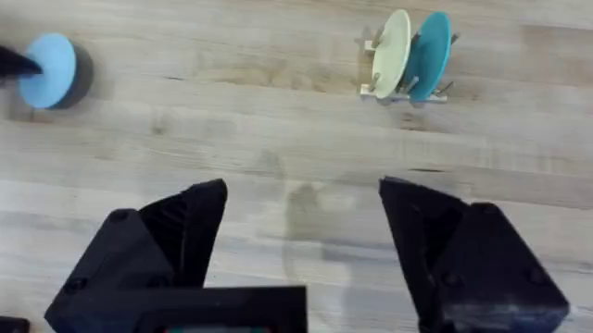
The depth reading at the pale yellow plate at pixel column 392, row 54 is 44 cm.
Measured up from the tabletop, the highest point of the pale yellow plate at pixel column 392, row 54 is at 11 cm.
